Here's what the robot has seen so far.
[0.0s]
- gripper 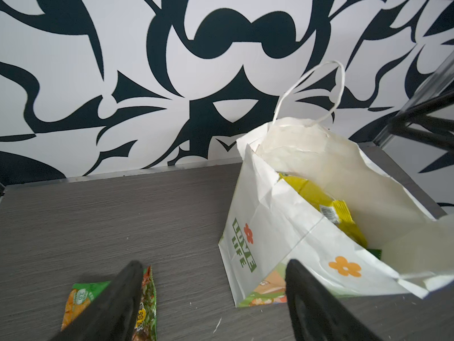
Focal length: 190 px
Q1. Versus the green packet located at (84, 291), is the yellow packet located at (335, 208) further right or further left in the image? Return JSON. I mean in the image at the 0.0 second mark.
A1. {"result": "right"}

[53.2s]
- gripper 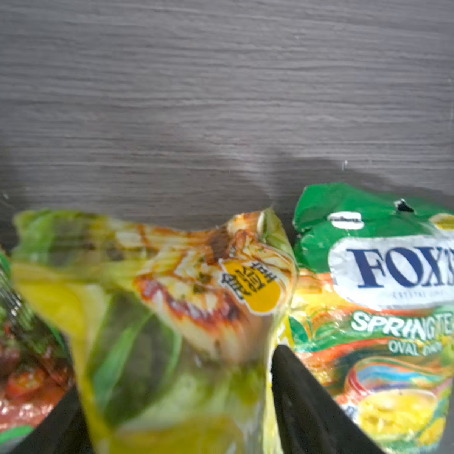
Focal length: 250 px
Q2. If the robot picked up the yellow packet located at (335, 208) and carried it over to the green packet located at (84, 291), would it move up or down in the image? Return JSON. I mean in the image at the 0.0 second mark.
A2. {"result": "down"}

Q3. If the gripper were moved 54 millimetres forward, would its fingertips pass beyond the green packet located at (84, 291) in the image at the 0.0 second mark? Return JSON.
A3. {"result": false}

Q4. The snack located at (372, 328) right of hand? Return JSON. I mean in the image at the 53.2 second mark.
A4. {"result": true}

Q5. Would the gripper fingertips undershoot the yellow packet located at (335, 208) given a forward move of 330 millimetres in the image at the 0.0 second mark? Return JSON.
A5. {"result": false}

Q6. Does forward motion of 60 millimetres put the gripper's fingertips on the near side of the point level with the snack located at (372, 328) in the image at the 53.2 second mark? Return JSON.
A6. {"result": false}

